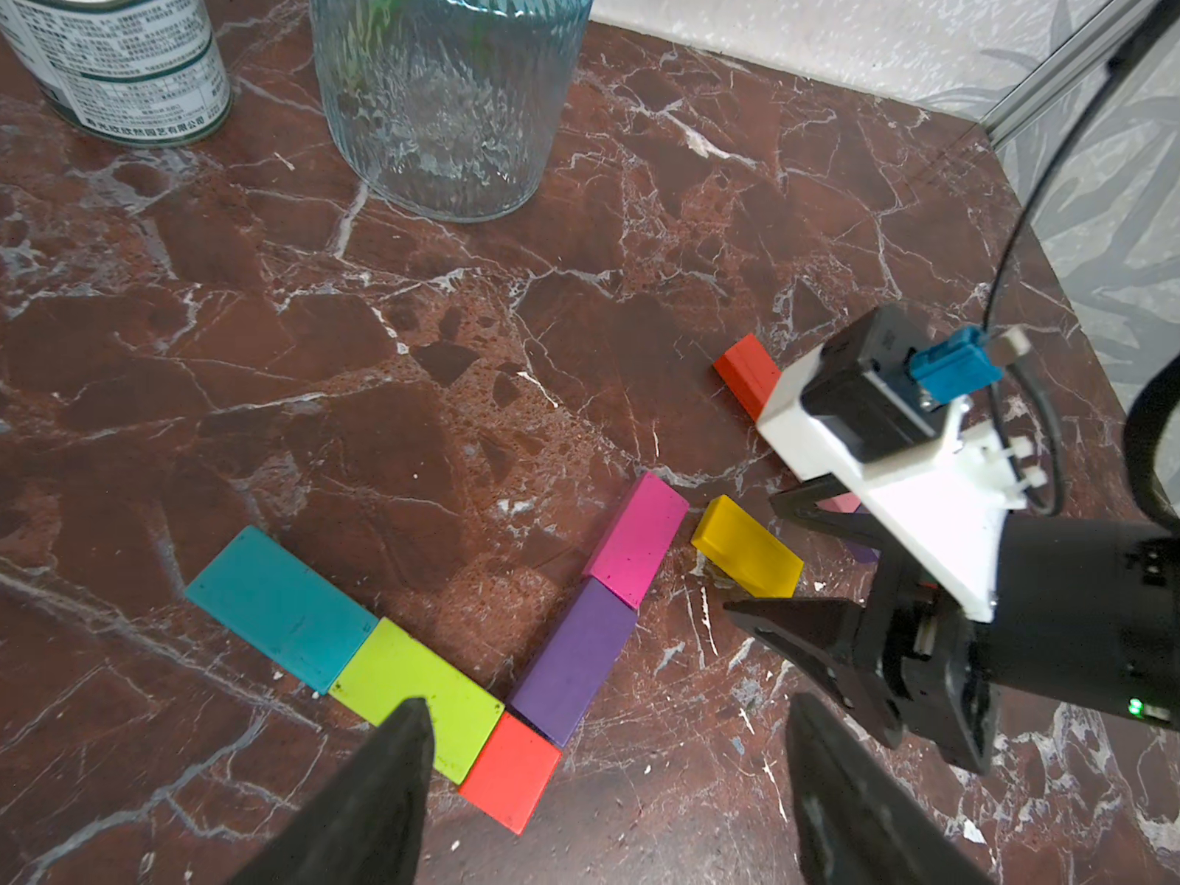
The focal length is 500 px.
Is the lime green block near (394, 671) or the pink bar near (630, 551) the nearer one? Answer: The lime green block
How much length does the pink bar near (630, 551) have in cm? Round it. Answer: 6 centimeters
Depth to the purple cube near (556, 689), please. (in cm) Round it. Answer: 21 centimeters
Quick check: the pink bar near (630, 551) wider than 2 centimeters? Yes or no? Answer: Yes
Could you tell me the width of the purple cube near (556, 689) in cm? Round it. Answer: 3 centimeters
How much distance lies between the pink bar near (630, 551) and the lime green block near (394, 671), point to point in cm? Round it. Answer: 11 centimeters
